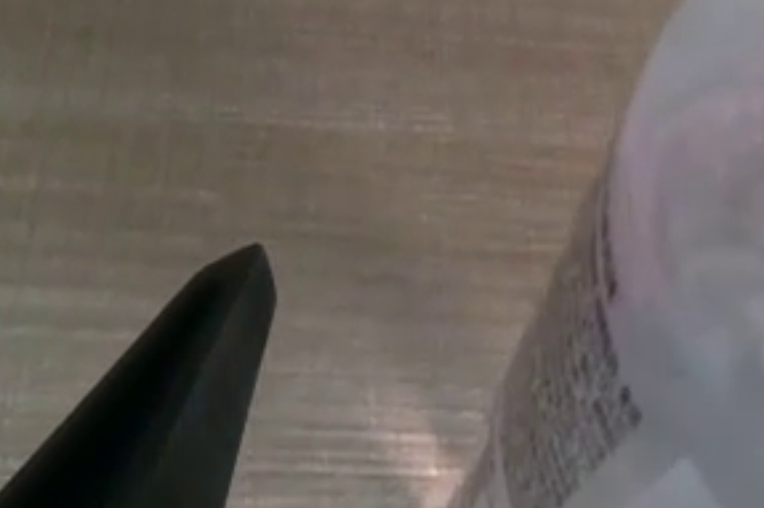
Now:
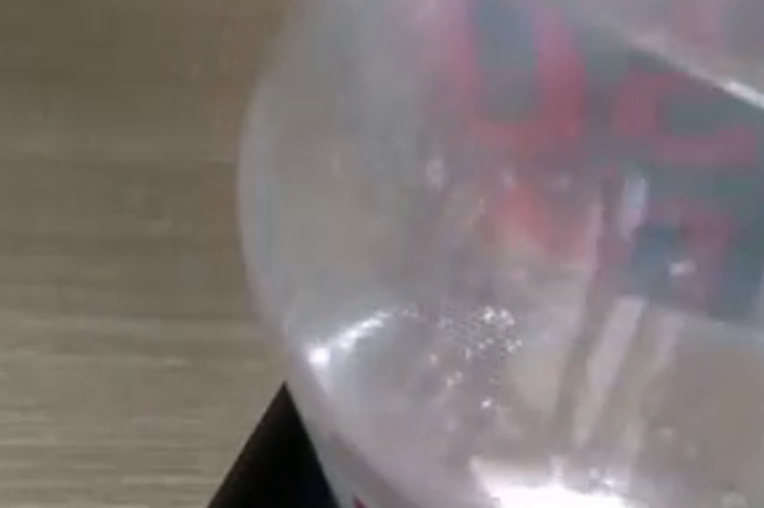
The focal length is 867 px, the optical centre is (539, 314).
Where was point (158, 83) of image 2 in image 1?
[31, 29]
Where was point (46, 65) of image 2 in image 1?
out of view
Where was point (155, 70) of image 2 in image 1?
[29, 15]
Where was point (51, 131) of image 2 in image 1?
out of view
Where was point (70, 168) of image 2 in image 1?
out of view
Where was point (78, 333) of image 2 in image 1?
out of view
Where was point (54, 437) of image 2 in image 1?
out of view
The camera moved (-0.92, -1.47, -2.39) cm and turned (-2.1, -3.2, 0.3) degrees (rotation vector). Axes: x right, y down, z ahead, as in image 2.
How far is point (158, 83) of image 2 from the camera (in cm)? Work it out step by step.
Same point in image 1: (31, 29)
Lens distortion: small
Corrected for the turn = (31, 29) rotated by (2.1, 3.2, -0.3) degrees = (87, 5)
Parallax in y = 5 - 83 = -78 px
Pixels from centre = 5 - 314 = -309 px
Depth = (focal length · move down - pixels from centre · move ahead) / parallax = (867 · (-1.47) - (-309) · (-2.39)) / (-78) = (-1274.49 - 738.51) / (-78) = -2013 / (-78) = 25.8 cm
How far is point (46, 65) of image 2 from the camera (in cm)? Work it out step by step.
Same point in image 1: out of view, so can't triangulate
Depth by eye ≈ 25.0 cm
